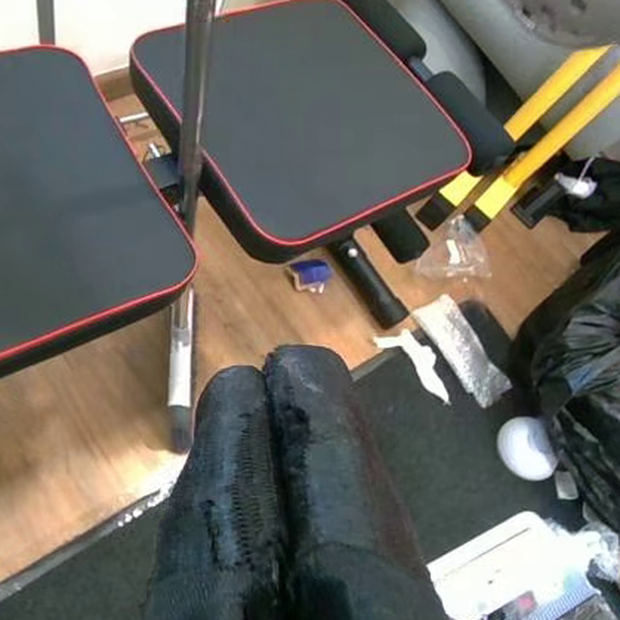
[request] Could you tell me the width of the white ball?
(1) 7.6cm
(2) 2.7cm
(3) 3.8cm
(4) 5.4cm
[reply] 1
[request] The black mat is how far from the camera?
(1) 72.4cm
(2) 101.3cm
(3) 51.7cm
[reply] 1
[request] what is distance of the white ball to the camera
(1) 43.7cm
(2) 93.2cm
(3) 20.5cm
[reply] 2
